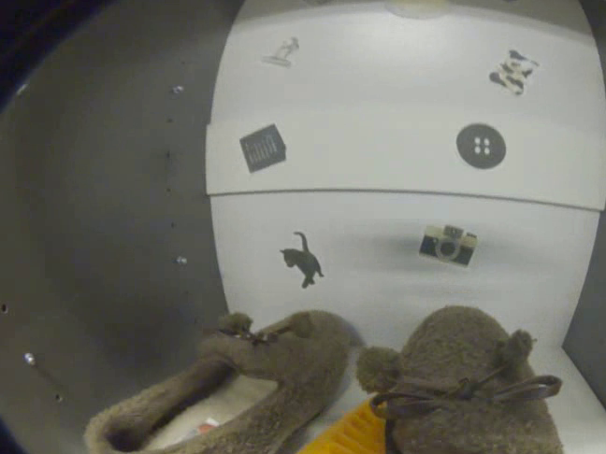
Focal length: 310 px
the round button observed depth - 19 centimetres.
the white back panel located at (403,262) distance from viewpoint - 23 centimetres.
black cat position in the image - (303,261)
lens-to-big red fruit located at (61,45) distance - Big red fruit not found.
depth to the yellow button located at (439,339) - Not visible.
